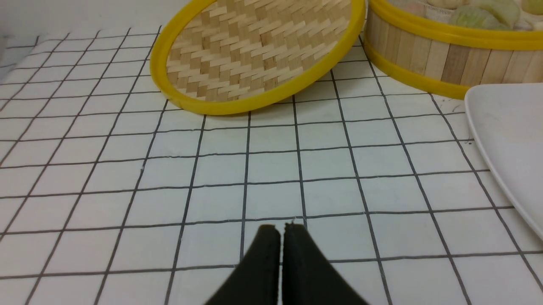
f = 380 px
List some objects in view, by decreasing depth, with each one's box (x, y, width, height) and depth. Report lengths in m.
- yellow woven basket lid: [150, 0, 215, 115]; 0.472 m
- green vegetable: [449, 6, 60, 24]; 0.420 m
- round woven basket: [364, 0, 179, 99]; 0.378 m
- white cutting board: [465, 83, 78, 156]; 0.350 m

